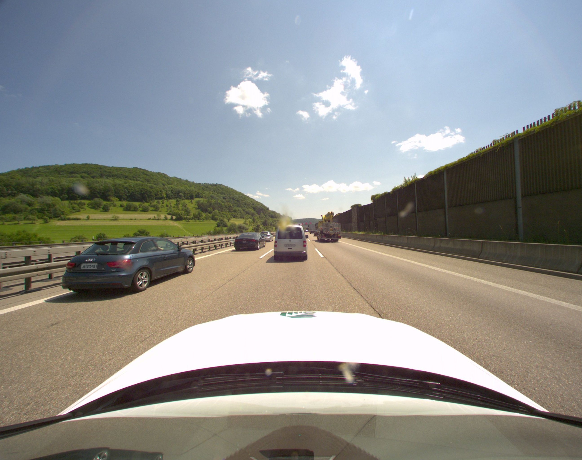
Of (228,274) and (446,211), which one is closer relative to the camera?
(228,274)

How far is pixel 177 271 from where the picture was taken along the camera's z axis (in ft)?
24.6

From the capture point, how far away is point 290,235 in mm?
11063

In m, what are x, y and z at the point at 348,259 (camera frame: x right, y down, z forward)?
(2.69, 1.55, 11.03)

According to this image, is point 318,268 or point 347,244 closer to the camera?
point 318,268

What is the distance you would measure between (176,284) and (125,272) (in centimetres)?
145

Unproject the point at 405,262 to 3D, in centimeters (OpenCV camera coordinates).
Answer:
(499, 150, 984)

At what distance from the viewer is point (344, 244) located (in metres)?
21.7

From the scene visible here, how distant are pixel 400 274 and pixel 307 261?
14.4 feet

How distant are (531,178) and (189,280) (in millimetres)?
14612

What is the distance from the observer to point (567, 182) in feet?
27.6

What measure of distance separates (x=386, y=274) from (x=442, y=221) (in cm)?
1170

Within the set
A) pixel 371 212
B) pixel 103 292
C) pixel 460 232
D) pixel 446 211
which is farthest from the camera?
pixel 371 212

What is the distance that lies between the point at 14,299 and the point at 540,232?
58.4 ft

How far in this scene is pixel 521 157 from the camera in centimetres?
1007

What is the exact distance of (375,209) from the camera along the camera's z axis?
29710mm

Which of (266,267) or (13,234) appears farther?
(13,234)

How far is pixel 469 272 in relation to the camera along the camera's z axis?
742 centimetres

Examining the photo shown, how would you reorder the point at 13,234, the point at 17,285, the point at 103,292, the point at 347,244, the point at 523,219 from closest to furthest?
the point at 103,292 → the point at 17,285 → the point at 523,219 → the point at 347,244 → the point at 13,234

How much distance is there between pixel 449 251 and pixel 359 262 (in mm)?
6016

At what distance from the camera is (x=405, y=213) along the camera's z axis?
70.9 feet

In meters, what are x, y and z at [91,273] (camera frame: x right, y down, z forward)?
(-4.44, 0.96, 4.75)

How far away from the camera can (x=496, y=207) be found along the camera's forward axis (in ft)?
37.6
